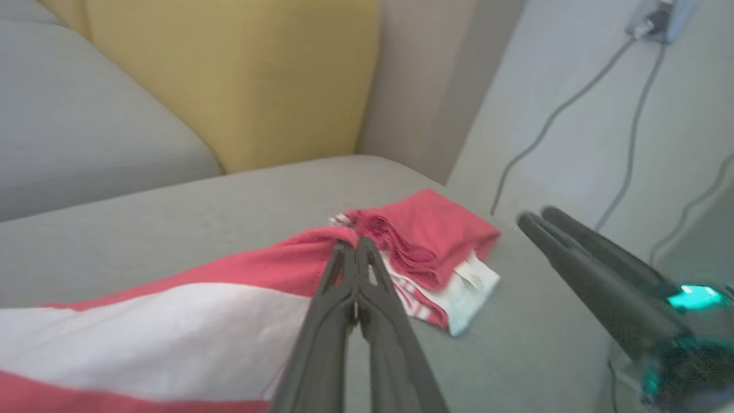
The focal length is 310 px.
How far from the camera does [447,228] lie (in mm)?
397

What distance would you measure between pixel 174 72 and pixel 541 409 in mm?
857

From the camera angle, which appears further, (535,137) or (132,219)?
(535,137)

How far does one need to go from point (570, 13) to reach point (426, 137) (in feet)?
1.358

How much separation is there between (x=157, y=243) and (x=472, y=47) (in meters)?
0.646

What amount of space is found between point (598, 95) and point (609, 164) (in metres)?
0.155

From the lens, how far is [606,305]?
138mm

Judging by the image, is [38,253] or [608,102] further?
[608,102]

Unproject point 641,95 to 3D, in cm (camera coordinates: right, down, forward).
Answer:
(57.0, -23.2, 64.6)

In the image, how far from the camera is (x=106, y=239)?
27.2cm

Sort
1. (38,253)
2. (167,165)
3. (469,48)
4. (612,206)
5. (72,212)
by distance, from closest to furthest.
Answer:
(38,253) → (72,212) → (167,165) → (469,48) → (612,206)

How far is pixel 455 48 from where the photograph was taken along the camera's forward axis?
0.606m

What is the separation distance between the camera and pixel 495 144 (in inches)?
33.64

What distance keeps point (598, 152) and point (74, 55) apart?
1.301m

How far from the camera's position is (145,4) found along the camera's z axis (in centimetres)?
70.0

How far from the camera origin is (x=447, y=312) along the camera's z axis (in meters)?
0.299

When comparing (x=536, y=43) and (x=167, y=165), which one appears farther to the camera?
(x=536, y=43)

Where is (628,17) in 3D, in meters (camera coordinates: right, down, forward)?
(0.530, -0.384, 0.627)

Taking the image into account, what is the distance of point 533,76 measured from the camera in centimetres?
76.2

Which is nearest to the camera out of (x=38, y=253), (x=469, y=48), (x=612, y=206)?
(x=38, y=253)

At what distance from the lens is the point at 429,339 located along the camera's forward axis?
11.27 inches

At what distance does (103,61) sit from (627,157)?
1.323 meters

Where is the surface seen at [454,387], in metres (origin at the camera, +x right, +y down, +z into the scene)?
(0.075, 0.155, 0.256)
